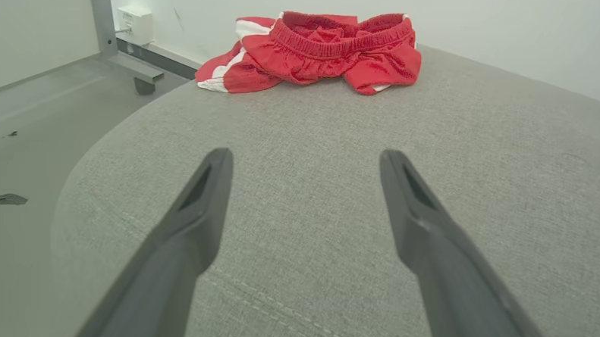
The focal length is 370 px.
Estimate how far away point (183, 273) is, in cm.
7.4
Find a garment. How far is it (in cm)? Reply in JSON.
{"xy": [296, 48], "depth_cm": 36.3}
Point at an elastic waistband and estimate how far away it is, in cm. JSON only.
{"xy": [350, 45], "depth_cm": 38.5}
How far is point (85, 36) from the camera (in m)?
0.900
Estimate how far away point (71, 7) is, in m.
0.845
